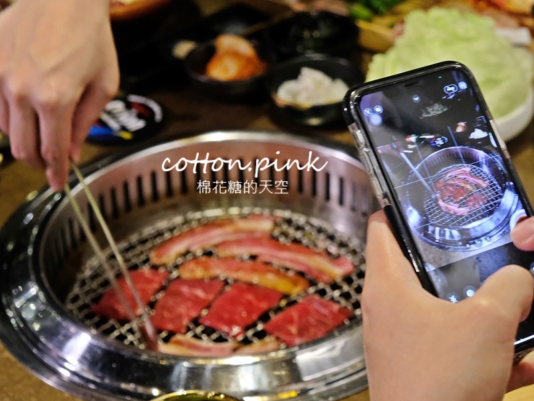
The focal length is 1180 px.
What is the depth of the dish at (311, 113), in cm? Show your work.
Opposite edges: (266, 82), (363, 82)
Physical size ≈ 9.8 cm
Apparent size = 363 - 266 = 97 px
Distance from the camera = focal length · physical size / apparent size = 1180 · 9.8 / 97 = 119.2 cm
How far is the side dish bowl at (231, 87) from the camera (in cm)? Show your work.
Opposite edges: (184, 68), (268, 68)
Physical size ≈ 8.8 cm
Apparent size = 268 - 184 = 84 px
Distance from the camera = focal length · physical size / apparent size = 1180 · 8.8 / 84 = 123.6 cm
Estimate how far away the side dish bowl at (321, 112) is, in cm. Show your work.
Opposite edges: (267, 80), (364, 80)
Physical size ≈ 9.9 cm
Apparent size = 364 - 267 = 97 px
Distance from the camera = focal length · physical size / apparent size = 1180 · 9.9 / 97 = 120.4 cm
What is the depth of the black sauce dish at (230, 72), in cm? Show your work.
Opposite edges: (184, 68), (267, 68)
Physical size ≈ 8.6 cm
Apparent size = 267 - 184 = 83 px
Distance from the camera = focal length · physical size / apparent size = 1180 · 8.6 / 83 = 122.3 cm
